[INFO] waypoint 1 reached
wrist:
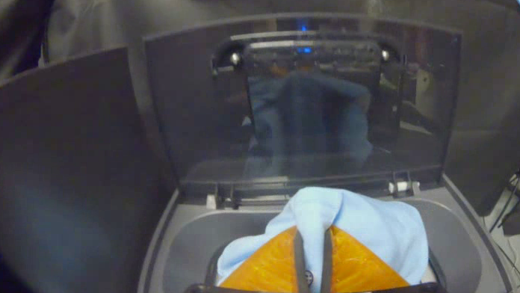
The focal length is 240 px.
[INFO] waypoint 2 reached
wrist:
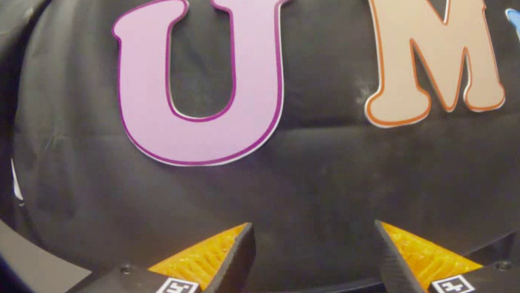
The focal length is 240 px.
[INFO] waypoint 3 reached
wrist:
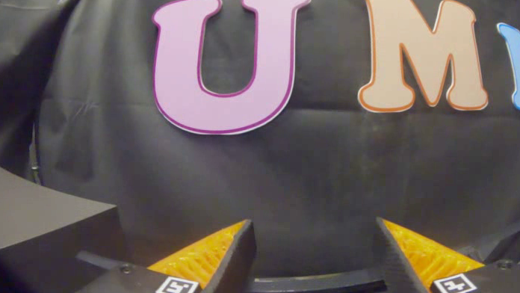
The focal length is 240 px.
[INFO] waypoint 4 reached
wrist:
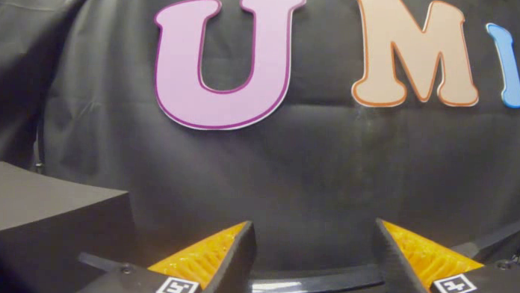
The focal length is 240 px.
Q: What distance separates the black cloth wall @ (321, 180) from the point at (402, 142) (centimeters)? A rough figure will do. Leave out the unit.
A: 18
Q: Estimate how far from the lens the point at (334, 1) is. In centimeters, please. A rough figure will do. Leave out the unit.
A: 40
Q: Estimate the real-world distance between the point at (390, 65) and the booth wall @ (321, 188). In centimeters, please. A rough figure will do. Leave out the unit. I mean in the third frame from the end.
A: 23
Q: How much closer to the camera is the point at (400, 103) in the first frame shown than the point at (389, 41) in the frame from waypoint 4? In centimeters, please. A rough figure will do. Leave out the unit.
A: 17
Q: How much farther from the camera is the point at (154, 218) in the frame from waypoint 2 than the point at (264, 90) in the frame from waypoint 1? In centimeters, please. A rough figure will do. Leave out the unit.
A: 12
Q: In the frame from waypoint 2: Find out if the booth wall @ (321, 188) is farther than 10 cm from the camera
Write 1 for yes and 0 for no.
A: 1
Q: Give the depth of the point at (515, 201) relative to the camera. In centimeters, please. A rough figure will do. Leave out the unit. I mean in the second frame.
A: 33
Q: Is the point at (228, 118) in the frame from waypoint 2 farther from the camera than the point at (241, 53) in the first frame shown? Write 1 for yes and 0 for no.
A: 1
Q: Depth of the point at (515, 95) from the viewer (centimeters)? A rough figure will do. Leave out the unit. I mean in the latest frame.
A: 40
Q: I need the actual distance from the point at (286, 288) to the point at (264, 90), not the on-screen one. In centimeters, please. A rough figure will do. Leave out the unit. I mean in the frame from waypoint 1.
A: 20
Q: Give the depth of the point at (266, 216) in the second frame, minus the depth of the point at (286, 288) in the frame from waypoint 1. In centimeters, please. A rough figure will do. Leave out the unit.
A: 27
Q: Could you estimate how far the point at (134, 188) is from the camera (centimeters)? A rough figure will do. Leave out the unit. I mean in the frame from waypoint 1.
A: 27
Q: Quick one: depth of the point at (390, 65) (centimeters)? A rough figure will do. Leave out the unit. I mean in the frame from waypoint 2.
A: 31
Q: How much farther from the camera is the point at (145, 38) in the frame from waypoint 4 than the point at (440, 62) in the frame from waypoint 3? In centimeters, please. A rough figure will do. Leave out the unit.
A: 6
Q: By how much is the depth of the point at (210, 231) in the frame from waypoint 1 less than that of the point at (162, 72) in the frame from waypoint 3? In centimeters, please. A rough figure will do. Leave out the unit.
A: 11
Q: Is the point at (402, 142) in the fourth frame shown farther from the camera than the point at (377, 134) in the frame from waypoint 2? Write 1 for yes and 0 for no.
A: 1
